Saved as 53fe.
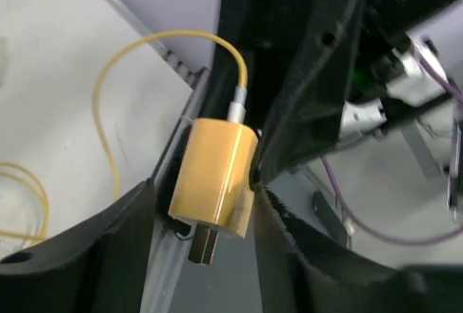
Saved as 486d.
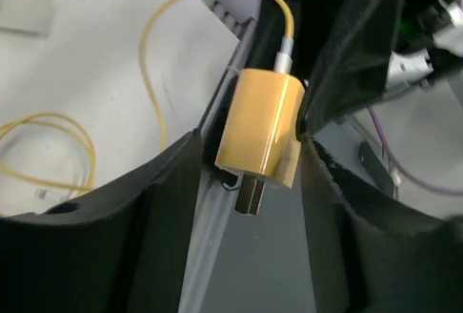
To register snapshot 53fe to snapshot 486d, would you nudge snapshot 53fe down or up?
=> Up.
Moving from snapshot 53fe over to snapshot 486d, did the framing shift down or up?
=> Down.
